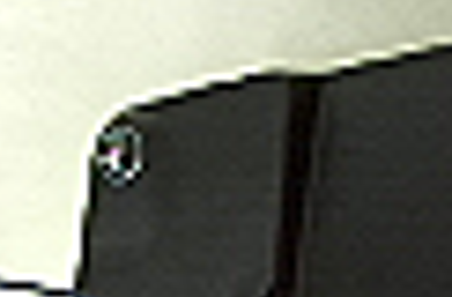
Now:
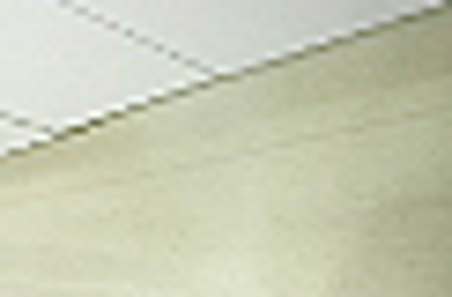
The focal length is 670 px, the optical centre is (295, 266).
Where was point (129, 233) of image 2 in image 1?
[34, 5]
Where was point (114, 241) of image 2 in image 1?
[15, 16]
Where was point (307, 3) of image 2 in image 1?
out of view
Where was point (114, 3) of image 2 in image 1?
out of view
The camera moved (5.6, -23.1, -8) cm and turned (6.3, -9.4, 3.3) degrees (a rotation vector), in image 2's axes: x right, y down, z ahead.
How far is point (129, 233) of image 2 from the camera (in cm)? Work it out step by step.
In image 1: (34, 5)
Lens distortion: small
Without the rotation = (34, 5) rotated by (-6.3, 9.4, -3.3) degrees = (149, 108)
Disparity in y = 108 - 233 = -125 px
Pixels from centre = 108 - 266 = -158 px
Depth = (focal length * move down - pixels from centre * move ahead) / disparity = (670 * (-23.1) - (-158) * (-8)) / (-125) = (-15477 - 1264) / (-125) = -16741 / (-125) = 133.9 cm
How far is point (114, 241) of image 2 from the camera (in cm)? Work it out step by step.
In image 1: (15, 16)
Lens distortion: small
Without the rotation = (15, 16) rotated by (-6.3, 9.4, -3.3) degrees = (133, 120)
Disparity in y = 120 - 241 = -121 px
Pixels from centre = 120 - 266 = -146 px
Depth = (focal length * move down - pixels from centre * move ahead) / disparity = (670 * (-23.1) - (-146) * (-8)) / (-121) = (-15477 - 1168) / (-121) = -16645 / (-121) = 137.6 cm
